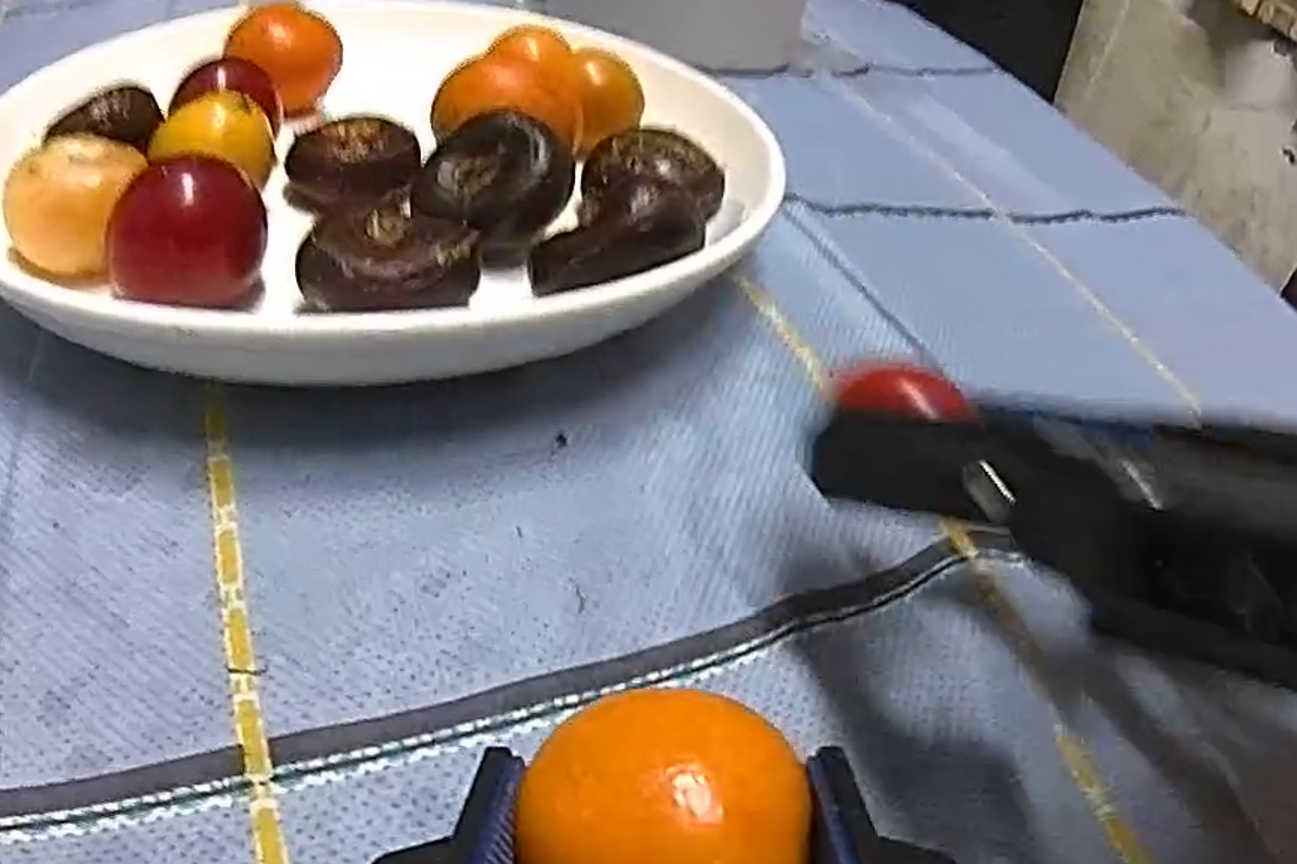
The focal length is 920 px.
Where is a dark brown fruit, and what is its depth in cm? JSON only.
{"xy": [370, 255], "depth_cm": 19.1}
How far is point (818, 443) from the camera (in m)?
0.15
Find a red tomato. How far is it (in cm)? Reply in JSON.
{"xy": [894, 384], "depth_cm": 16.0}
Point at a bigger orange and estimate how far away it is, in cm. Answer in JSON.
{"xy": [661, 809], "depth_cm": 10.1}
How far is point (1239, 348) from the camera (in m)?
0.32
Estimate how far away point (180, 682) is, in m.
0.15
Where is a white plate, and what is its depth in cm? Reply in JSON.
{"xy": [403, 45], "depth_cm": 32.4}
